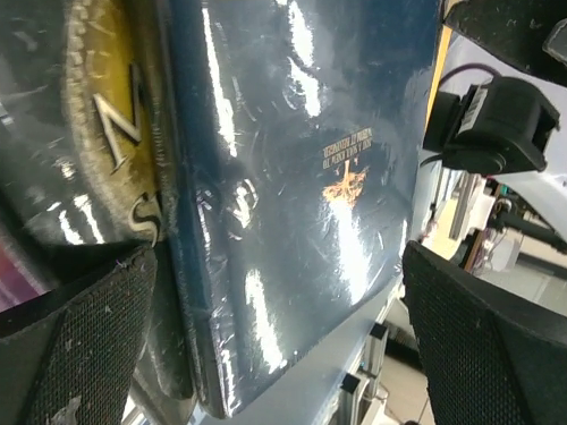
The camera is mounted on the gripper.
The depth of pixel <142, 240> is 15 cm.
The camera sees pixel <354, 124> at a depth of 19 cm.
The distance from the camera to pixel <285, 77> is 15 cm.
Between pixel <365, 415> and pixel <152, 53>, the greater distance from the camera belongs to pixel <365, 415>.
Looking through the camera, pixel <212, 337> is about 17 cm away.
